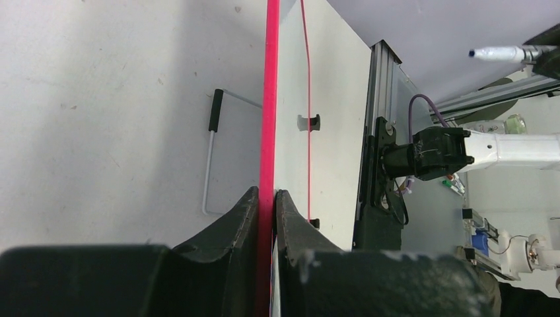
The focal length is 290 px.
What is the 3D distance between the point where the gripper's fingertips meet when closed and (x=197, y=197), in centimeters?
18.3

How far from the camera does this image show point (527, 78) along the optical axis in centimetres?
67.8

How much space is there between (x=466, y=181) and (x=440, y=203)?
0.828ft

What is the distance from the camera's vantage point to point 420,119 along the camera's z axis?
77.0cm

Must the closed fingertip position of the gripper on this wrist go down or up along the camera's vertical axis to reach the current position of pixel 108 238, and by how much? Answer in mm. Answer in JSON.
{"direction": "down", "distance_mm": 51}

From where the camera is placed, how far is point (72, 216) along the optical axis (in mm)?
236

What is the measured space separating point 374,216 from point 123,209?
425 mm

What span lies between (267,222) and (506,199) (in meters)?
2.508

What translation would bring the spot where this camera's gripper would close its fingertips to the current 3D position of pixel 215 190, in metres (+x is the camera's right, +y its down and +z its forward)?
(-0.067, 0.016, 0.178)

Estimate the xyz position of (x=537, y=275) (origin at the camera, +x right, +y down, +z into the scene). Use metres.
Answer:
(0.994, 0.436, 1.085)

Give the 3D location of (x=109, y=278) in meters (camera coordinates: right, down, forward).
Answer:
(-0.019, 0.013, 0.032)

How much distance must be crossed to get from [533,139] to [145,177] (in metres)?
0.570

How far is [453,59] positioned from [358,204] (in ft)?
1.547

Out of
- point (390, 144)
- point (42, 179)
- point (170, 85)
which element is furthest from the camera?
point (390, 144)

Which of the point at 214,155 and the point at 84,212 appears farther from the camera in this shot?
the point at 214,155

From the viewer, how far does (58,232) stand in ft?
0.748

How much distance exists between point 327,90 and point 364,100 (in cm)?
12.0

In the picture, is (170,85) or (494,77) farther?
(494,77)

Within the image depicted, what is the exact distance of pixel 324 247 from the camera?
0.075 metres

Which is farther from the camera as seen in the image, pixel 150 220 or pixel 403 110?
pixel 403 110

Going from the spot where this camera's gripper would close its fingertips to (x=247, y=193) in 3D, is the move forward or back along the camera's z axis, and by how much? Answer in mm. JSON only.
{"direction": "back", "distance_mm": 20}

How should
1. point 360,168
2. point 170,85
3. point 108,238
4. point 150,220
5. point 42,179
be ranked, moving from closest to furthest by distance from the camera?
point 42,179
point 108,238
point 150,220
point 170,85
point 360,168

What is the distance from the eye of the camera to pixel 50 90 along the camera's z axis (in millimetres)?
240

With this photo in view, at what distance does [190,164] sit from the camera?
312 mm

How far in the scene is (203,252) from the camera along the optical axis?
67 millimetres

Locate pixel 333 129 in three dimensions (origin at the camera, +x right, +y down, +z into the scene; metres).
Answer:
(0.096, -0.057, 0.498)

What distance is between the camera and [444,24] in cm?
62.0
